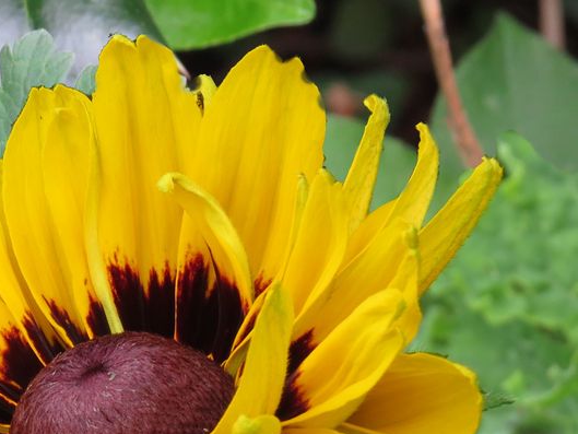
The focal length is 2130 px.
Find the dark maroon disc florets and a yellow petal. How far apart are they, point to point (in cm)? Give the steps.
Dark maroon disc florets: pixel (119, 411), depth: about 19.2 cm
Yellow petal: pixel (51, 207), depth: about 20.0 cm
Offset in the image plane: about 2.0 cm
Depth offset = 20.0 - 19.2 = 0.8 cm
Total distance = sqrt(offset in the image plane^2 + depth offset^2) = sqrt(2.0^2 + 0.8^2) = 2.2 cm
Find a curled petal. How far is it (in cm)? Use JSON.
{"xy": [420, 406], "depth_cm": 18.1}
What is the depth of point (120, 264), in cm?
20.5
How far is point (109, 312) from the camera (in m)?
0.207
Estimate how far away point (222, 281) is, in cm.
20.0
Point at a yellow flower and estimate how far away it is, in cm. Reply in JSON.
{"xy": [86, 359], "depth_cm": 19.9}
